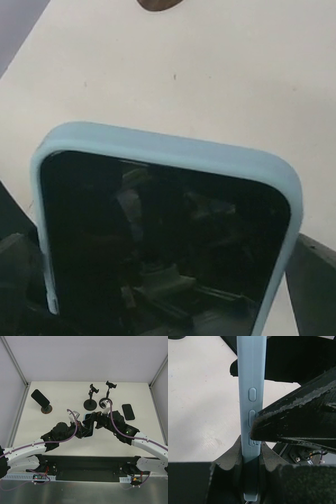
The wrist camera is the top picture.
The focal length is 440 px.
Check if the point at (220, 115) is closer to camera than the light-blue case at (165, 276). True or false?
false

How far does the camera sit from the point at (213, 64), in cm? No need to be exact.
46 centimetres

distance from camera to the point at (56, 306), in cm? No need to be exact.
16 centimetres

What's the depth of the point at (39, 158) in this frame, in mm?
119 millimetres

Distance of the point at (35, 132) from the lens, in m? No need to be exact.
0.57 metres

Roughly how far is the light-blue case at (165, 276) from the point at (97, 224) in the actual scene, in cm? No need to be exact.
3 centimetres

